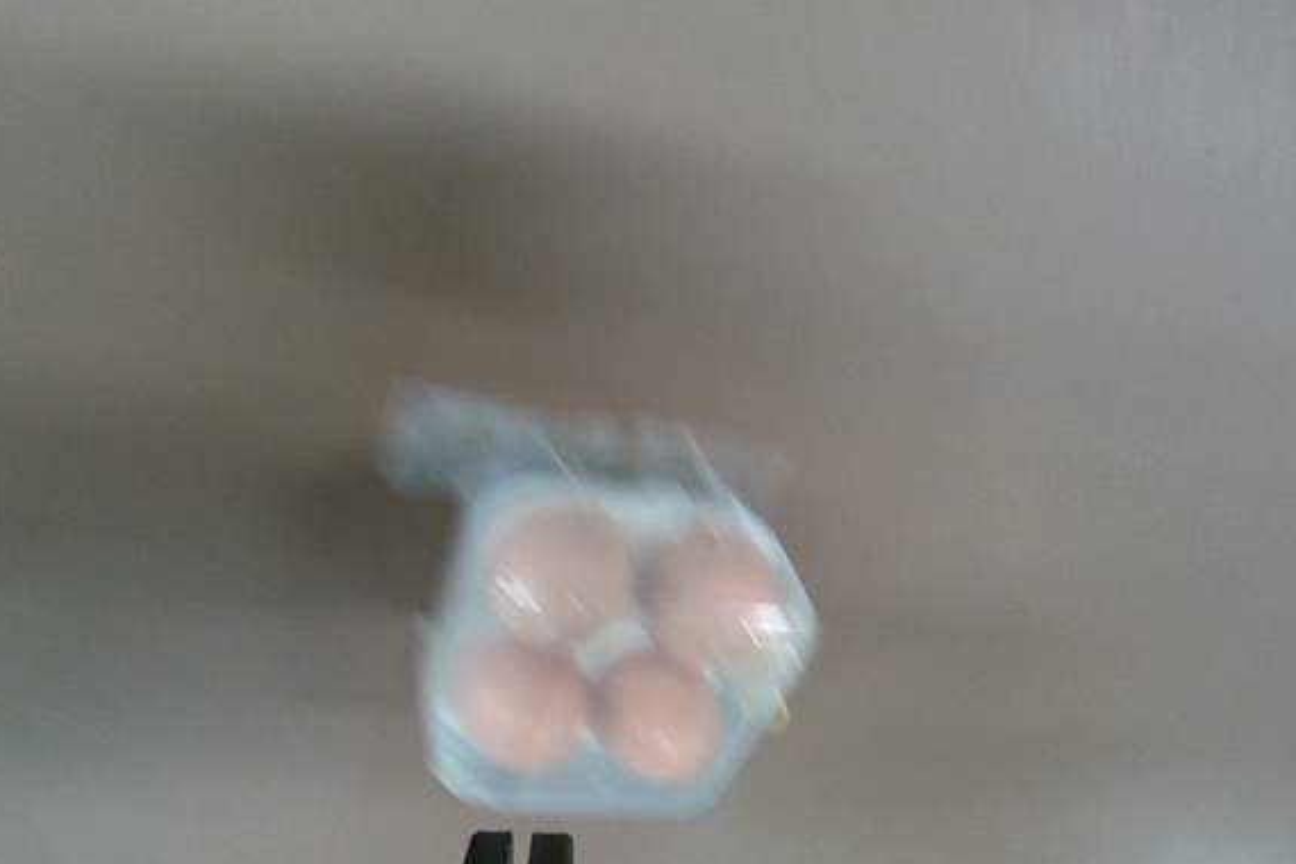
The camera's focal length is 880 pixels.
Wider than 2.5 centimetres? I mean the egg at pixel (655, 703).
yes
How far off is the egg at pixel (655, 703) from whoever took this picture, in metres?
0.287 metres
